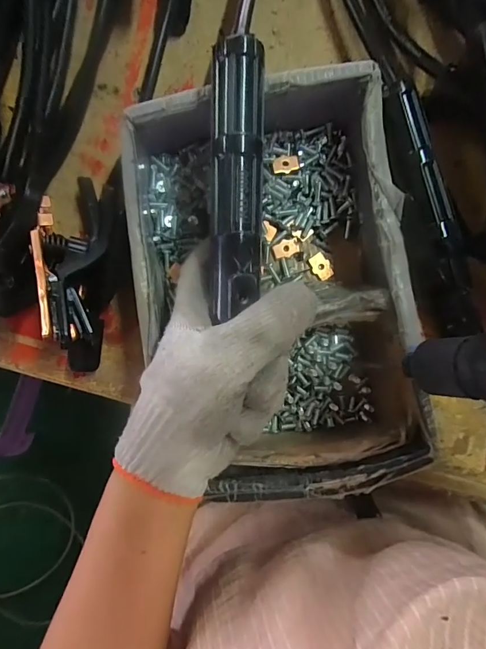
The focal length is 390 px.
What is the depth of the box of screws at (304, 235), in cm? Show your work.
Edge pixels: (274, 74), (327, 496)
Actual span ≈ 28.9 cm
Span in the image = sqrt((327 - 274)^2 + (496 - 74)^2) = 425 px
Depth = focal length * actual span / span in the image = 390 * 28.9 / 425 = 26.5 cm
